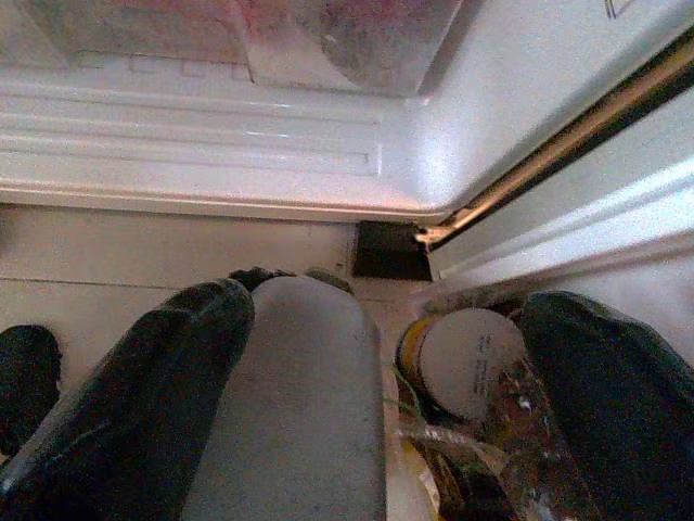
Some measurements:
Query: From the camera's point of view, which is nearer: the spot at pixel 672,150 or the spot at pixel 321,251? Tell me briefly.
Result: The spot at pixel 672,150, I think.
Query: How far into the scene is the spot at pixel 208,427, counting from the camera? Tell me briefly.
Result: Roughly 82 mm from the viewpoint.
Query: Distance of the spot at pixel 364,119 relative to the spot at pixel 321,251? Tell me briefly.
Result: I get 174 mm.
